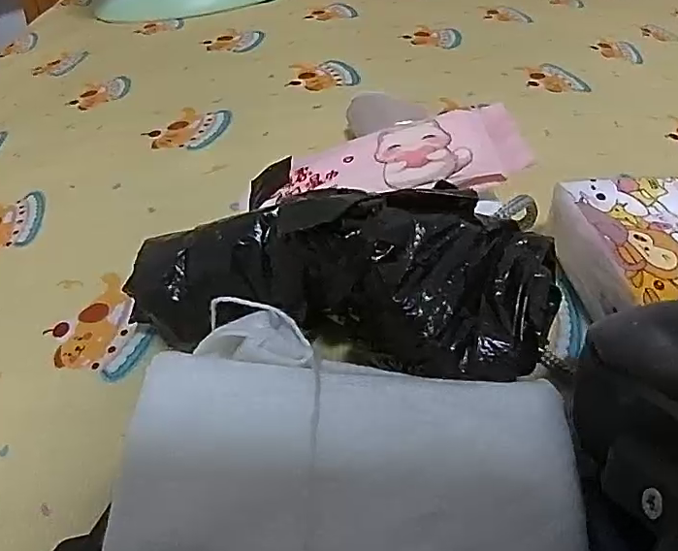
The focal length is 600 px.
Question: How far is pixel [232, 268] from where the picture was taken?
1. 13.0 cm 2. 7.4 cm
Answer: 1. 13.0 cm

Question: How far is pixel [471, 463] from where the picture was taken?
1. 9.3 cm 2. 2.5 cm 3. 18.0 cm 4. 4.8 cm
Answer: 1. 9.3 cm

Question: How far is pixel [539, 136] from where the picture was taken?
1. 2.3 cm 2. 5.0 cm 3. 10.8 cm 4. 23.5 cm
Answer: 4. 23.5 cm

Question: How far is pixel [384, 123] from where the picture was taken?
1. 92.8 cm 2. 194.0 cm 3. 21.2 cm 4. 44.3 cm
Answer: 3. 21.2 cm

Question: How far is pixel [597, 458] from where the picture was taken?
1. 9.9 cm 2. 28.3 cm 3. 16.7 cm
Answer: 1. 9.9 cm

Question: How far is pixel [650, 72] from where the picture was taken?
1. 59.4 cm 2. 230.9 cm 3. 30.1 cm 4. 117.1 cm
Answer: 3. 30.1 cm

